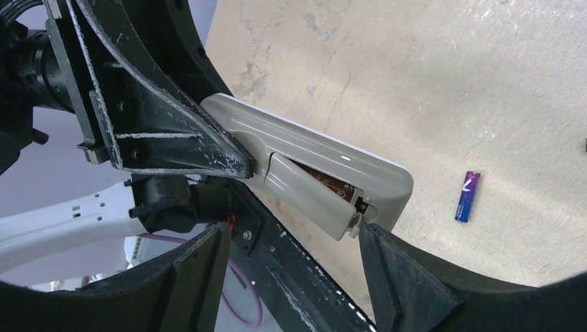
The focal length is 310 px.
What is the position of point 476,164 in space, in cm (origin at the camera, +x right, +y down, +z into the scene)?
(15.4, -0.2, 25.6)

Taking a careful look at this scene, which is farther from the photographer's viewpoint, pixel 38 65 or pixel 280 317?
pixel 280 317

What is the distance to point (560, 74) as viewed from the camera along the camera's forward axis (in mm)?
219

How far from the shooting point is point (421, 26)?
11.70 inches

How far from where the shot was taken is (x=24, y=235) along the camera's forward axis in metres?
0.366

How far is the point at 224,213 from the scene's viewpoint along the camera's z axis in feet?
1.609

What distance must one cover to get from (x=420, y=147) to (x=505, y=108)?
7.5 cm

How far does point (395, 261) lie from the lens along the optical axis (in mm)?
96

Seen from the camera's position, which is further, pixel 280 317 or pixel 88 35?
pixel 280 317

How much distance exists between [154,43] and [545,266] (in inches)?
12.23

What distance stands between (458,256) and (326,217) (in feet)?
0.537

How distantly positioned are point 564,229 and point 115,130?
11.89 inches

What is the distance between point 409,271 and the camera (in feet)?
0.275

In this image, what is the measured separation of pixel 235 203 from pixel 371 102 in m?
0.271

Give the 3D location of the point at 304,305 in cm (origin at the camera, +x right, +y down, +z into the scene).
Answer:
(1.4, 17.7, 38.8)

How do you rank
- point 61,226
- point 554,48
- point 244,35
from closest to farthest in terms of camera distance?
point 554,48
point 61,226
point 244,35

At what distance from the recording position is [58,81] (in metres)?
0.190

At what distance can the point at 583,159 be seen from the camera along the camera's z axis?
0.208 metres

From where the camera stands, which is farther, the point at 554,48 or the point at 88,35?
the point at 554,48

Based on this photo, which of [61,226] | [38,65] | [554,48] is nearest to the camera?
[38,65]

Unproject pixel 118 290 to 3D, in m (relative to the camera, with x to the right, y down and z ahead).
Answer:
(-0.037, 0.026, 0.065)

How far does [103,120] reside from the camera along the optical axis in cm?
17.4
